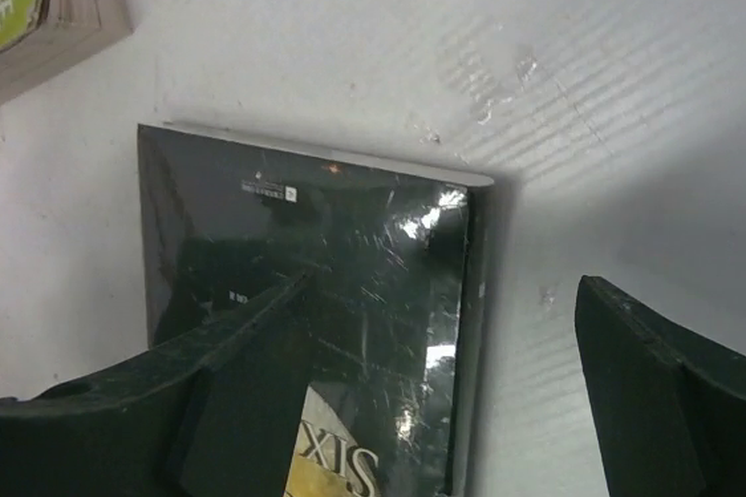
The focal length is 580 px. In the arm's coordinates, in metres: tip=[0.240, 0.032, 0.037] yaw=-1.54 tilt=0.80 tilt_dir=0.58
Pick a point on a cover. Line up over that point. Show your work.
Cover: pixel (256, 213)
Going straight down, the gripper lands at: (483, 261)
Offset right in the image ~ -0.085 m
Offset up in the image ~ 0.007 m
Image right, in the arm's axes = (cos(yaw), sin(yaw)) = (cos(-1.54), sin(-1.54)) = (0.031, -1.000)
Image up, in the arm's axes = (-sin(yaw), cos(yaw)) = (1.000, 0.031)
Move = offset right * image right + offset up * image up = -0.085 * (0.031, -1.000) + 0.007 * (1.000, 0.031) = (0.004, 0.085) m
New position = tip + move = (0.240, 0.032) + (0.004, 0.085) = (0.244, 0.117) m
Length of the move = sqrt(0.004**2 + 0.085**2) = 0.085 m
Lined up before the move (within 0.02 m)? 0.085 >= 0.02, so no
